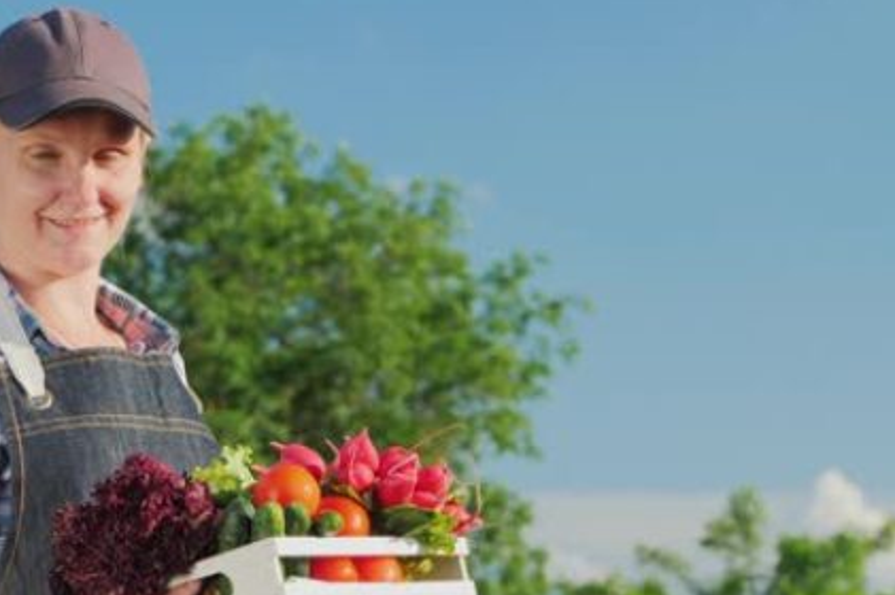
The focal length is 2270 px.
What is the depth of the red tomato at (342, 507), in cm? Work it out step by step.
Edge pixels: (313, 515), (370, 515)
Actual size ≈ 7.7 cm
Size in the image = 370 − 313 = 57 px
Depth = focal length × actual size ÷ size in the image = 2270 × 7.7 ÷ 57 = 306.6 cm
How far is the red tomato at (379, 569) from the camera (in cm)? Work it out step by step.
Edge pixels: (354, 569), (406, 569)
Actual size ≈ 6.9 cm
Size in the image = 406 − 354 = 52 px
Depth = focal length × actual size ÷ size in the image = 2270 × 6.9 ÷ 52 = 301.2 cm
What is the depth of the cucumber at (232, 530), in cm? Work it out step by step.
Edge pixels: (234, 502), (234, 549)
Actual size ≈ 6.0 cm
Size in the image = 549 − 502 = 47 px
Depth = focal length × actual size ÷ size in the image = 2270 × 6.0 ÷ 47 = 289.8 cm
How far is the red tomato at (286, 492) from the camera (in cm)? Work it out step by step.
Edge pixels: (254, 484), (321, 498)
Actual size ≈ 9.1 cm
Size in the image = √((321 − 254)² + (498 − 484)²) = 68 px
Depth = focal length × actual size ÷ size in the image = 2270 × 9.1 ÷ 68 = 303.8 cm
